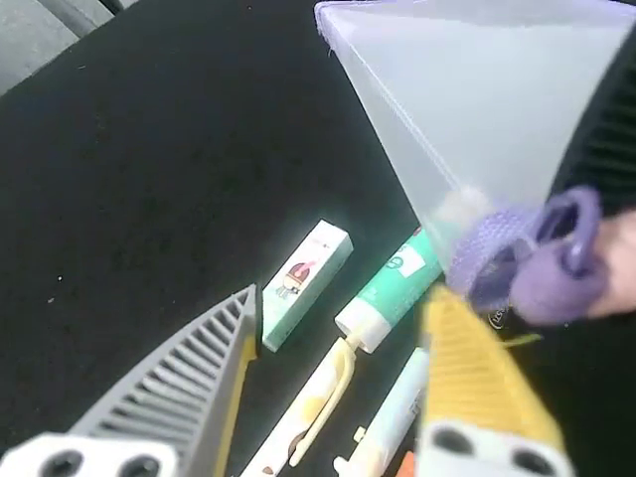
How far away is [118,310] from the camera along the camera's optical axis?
0.24m

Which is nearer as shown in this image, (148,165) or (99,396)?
(99,396)

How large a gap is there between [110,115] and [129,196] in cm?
9.4

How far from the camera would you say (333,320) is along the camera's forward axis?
201 mm

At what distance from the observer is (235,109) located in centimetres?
30.6

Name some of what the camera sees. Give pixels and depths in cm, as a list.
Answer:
- green-and-white tube (393,288): 18.4 cm
- white eraser box (303,273): 20.2 cm

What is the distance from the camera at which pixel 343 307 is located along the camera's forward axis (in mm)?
203

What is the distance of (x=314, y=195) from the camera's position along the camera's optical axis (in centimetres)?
24.5

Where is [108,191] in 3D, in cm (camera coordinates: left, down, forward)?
(12.9, -2.7, 29.5)

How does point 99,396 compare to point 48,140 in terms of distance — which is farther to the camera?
point 48,140

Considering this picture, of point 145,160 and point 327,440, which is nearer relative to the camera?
point 327,440

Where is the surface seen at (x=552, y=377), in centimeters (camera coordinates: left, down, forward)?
(-9.0, 5.3, 16.6)

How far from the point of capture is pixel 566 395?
161 millimetres

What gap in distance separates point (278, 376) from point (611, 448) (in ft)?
0.40

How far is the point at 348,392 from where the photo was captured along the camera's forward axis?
181 millimetres

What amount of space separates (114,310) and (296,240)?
0.339ft

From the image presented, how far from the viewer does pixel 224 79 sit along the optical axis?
32.9cm

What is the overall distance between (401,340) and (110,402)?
126 mm
